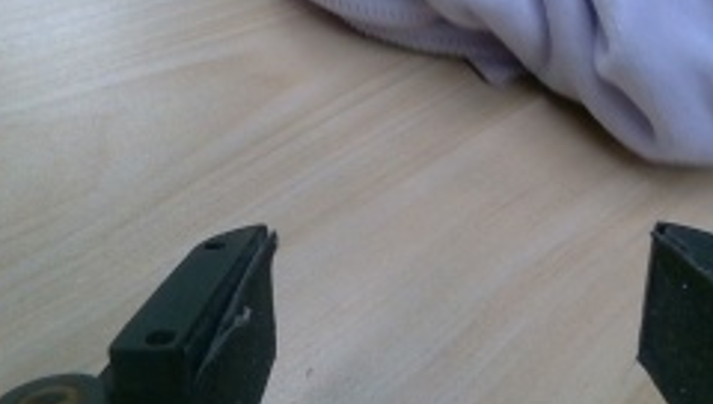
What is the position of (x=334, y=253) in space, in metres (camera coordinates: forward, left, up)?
(0.168, 0.006, -0.014)

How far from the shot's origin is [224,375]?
80 mm

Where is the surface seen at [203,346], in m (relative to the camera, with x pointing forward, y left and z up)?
(0.074, 0.017, -0.017)

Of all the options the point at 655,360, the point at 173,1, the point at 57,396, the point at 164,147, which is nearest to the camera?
the point at 57,396

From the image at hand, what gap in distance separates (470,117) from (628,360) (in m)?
0.09

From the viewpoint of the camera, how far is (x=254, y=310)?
0.09 m

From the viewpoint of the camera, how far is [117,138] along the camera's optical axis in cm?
18.1

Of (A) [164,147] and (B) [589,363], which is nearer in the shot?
(B) [589,363]

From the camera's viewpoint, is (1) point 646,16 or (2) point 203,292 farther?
(1) point 646,16

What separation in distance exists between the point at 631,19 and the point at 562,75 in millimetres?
29

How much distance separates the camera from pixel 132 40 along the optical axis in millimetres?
208

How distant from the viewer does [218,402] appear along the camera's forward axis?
7.8 cm

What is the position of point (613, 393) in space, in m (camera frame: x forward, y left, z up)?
(0.155, -0.064, -0.048)

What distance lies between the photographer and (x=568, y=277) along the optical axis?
0.576 ft

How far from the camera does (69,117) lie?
182 mm

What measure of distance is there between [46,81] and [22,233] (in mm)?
54

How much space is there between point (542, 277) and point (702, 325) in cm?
9.2

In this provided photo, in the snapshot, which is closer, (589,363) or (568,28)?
(589,363)

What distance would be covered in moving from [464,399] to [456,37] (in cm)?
13.2

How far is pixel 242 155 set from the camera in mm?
184

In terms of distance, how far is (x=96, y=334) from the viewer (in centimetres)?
14.3

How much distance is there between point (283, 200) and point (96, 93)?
6.4 cm

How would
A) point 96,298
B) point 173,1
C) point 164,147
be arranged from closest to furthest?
point 96,298
point 164,147
point 173,1
